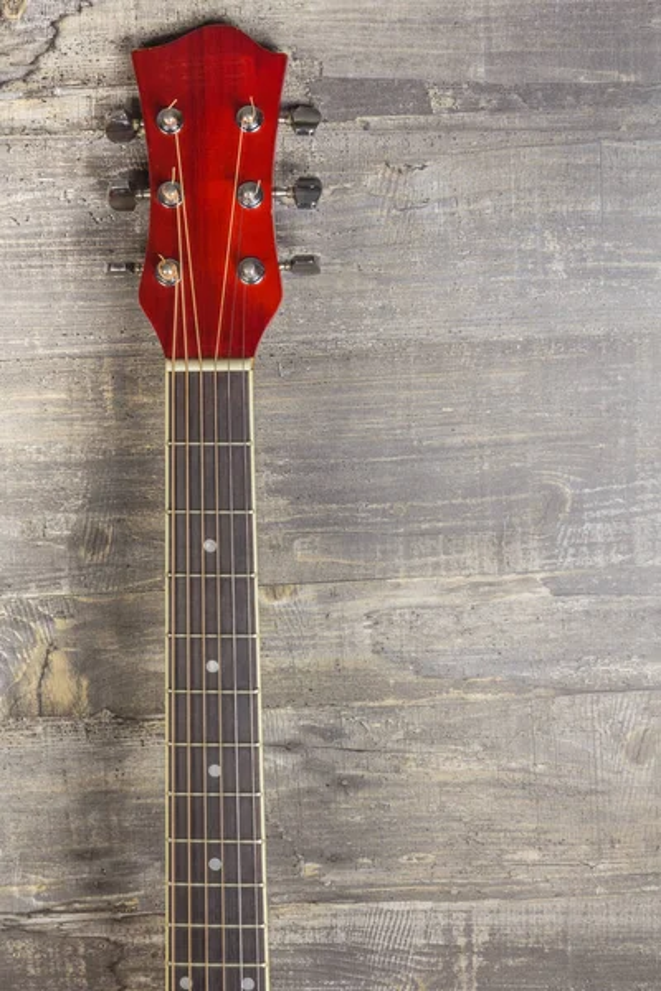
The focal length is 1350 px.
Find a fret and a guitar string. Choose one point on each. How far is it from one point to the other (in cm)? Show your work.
Fret: at (217, 925), depth ≈ 68.5 cm
Guitar string: at (233, 636), depth ≈ 68.1 cm
Offset in the image plane ≈ 14.7 cm
Depth offset = 68.5 − 68.1 = 0.4 cm
Distance = √(offset in the image plane² + depth offset²) = √(14.7² + 0.4²) = 14.7 cm
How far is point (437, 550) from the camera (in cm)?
74.2
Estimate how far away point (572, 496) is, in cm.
74.2
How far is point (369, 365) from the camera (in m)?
0.738
